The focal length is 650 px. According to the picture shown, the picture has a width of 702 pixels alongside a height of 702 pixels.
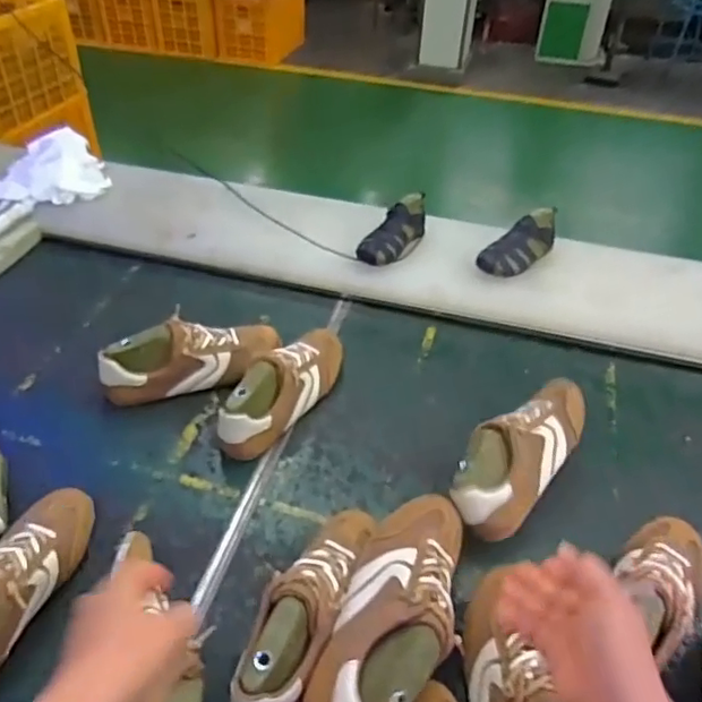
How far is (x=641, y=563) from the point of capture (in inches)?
25.49

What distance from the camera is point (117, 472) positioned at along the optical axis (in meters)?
0.793

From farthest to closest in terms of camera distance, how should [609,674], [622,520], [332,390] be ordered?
[332,390] > [622,520] > [609,674]

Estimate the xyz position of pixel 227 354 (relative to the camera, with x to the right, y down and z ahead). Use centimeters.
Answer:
(-17.4, 0.6, 90.1)

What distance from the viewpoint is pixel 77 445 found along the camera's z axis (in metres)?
0.823

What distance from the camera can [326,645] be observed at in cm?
58.4

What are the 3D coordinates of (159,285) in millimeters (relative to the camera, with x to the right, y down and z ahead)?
(-325, -110, 1092)

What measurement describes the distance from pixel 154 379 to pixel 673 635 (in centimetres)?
65.6

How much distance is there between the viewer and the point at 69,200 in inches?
47.14

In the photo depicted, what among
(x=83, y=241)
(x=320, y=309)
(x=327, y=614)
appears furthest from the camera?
(x=83, y=241)

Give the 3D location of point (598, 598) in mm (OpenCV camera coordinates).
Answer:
(163, 163, 425)

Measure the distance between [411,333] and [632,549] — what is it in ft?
1.514

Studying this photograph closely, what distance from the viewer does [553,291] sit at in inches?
40.96

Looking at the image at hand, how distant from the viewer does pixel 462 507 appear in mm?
705

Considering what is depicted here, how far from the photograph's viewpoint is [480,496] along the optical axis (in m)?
0.697

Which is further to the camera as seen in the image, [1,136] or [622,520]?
[1,136]

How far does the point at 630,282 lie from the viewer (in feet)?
3.400

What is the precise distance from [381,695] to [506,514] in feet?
0.883

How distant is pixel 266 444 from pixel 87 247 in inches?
23.06

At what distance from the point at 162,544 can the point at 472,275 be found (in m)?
0.649

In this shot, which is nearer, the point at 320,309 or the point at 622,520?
the point at 622,520

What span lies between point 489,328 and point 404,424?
0.263m
